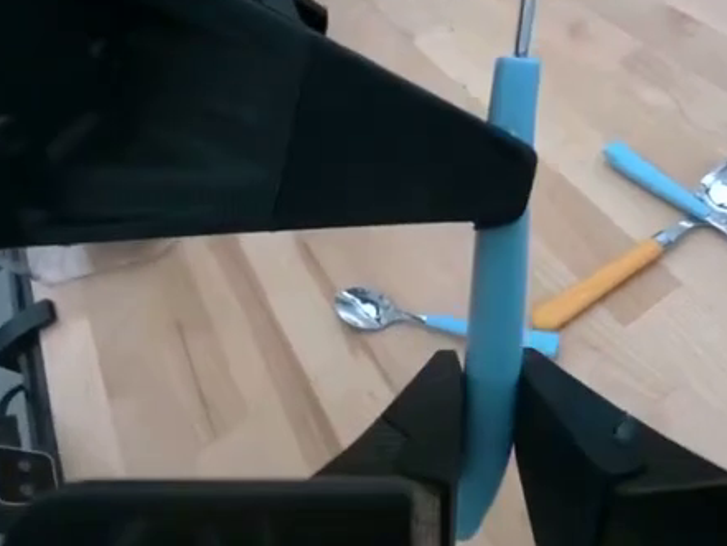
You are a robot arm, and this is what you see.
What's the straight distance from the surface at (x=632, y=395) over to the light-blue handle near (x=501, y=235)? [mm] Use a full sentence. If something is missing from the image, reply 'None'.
The segment joining the surface at (x=632, y=395) and the light-blue handle near (x=501, y=235) has a length of 252 mm.
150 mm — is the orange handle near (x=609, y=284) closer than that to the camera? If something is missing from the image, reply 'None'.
no
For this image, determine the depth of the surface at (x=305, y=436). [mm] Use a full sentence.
The distance between the lens and the surface at (x=305, y=436) is 351 mm.
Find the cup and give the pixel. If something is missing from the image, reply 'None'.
None
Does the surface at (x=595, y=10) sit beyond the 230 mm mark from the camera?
yes
